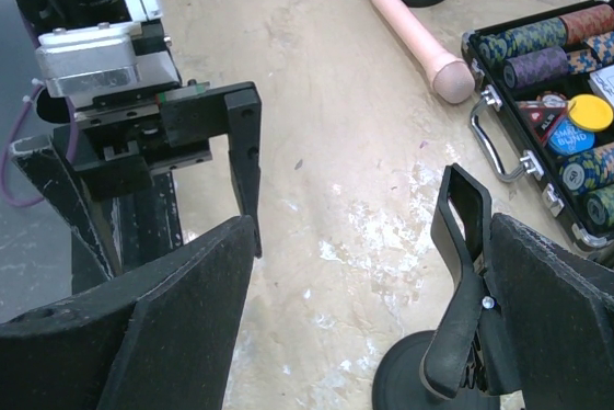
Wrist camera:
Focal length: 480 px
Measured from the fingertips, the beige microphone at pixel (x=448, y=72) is 43.0 cm away.
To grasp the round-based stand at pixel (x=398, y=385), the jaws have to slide right.
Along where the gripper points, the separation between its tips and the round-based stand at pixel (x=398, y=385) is 6.1 cm.
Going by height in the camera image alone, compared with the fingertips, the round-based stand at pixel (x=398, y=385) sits lower.
